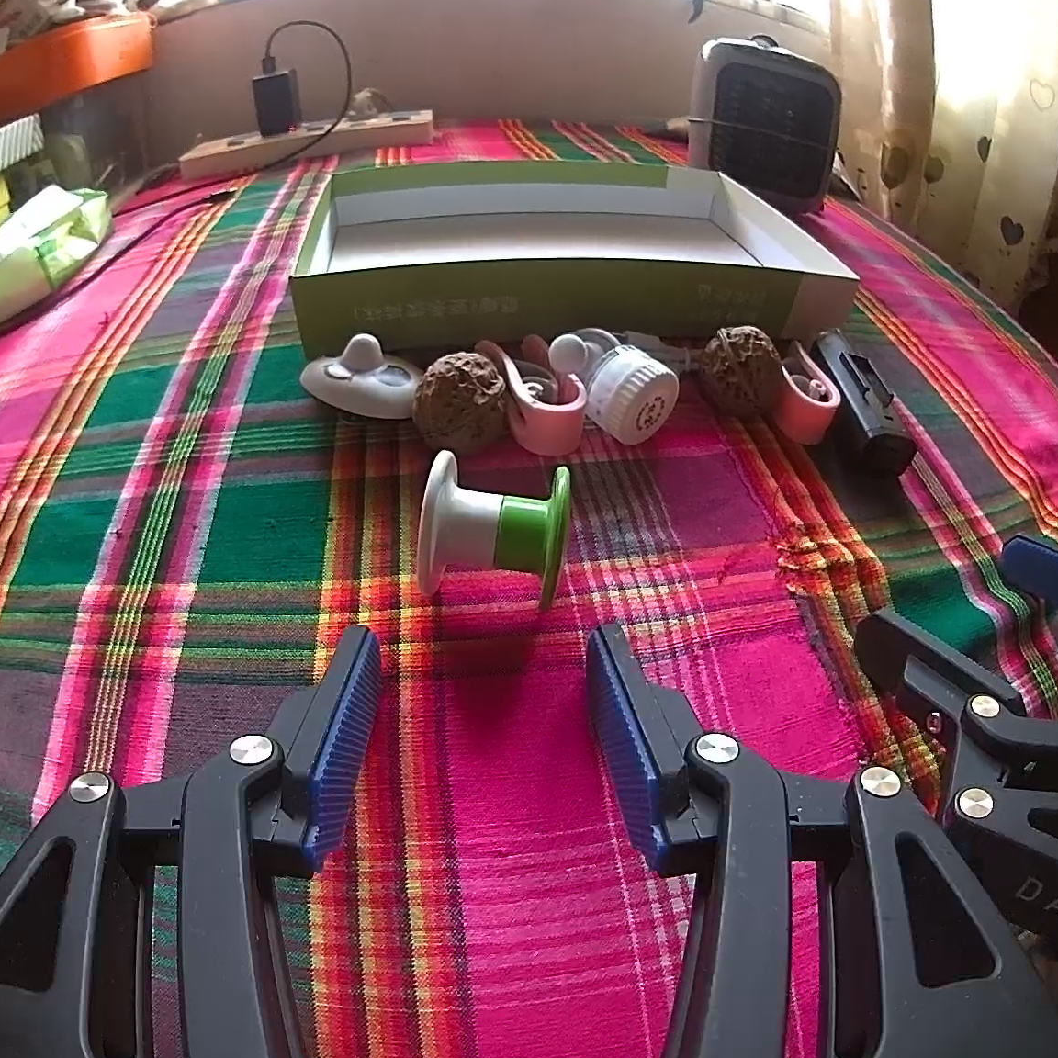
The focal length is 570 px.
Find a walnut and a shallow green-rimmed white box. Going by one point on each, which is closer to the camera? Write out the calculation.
Walnut: at (460, 392), depth ~ 15.4 cm
Shallow green-rimmed white box: at (378, 252), depth ~ 26.9 cm
Depths: 15.4 < 26.9
Closer to the camera: walnut
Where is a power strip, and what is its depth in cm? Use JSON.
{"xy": [230, 156], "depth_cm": 43.2}
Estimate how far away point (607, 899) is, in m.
0.088
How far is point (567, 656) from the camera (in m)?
0.126
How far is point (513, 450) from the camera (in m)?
0.172
